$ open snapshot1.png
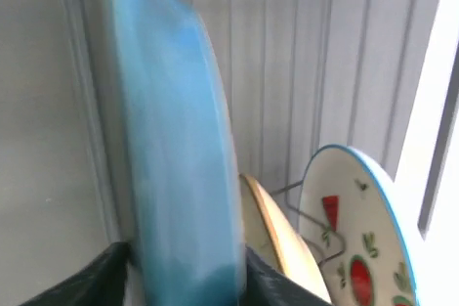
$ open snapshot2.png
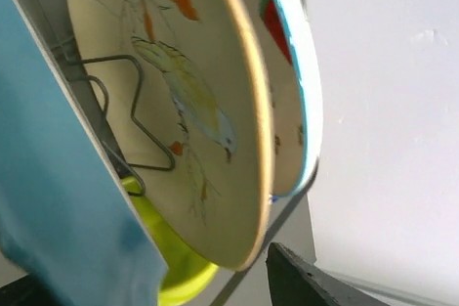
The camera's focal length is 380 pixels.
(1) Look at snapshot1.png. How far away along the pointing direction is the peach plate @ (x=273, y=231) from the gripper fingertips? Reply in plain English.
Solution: 2.0 cm from the fingertips.
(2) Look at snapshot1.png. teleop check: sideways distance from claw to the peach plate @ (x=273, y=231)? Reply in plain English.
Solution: Something like 4.2 cm to the right.
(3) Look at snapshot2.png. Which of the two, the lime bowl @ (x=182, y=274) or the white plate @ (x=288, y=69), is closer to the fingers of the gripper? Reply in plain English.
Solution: Closer one's the white plate.
